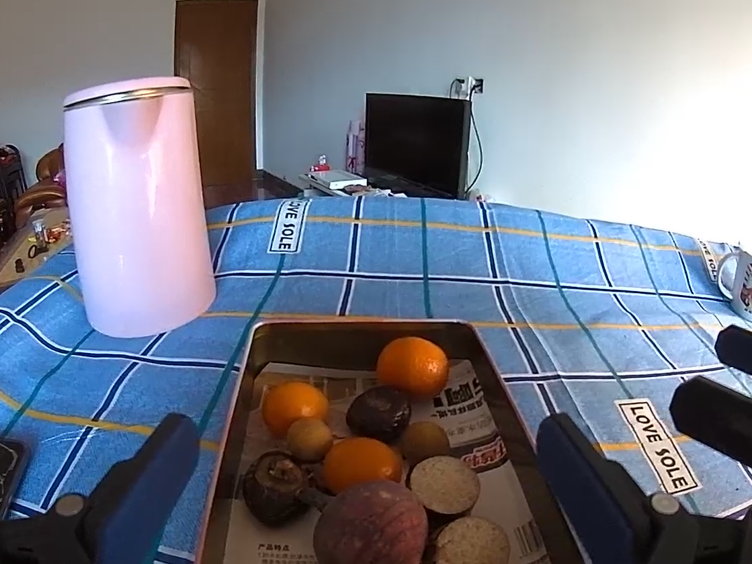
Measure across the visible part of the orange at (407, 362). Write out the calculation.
Real size ≈ 4.5 cm
Edge pixels: (381, 352), (447, 379)
Apparent size = √((447 − 381)² + (379 − 352)²) = 71 px
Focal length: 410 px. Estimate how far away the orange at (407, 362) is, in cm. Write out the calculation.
Depth = focal length × real size / apparent size = 410 × 4.5 / 71 = 26.0 cm
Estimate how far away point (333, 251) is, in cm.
44.9
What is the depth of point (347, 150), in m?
2.53
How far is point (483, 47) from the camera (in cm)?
151.3
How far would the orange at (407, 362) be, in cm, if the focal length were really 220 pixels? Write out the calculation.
Depth = focal length × real size / apparent size = 220 × 4.5 / 71 = 13.9 cm
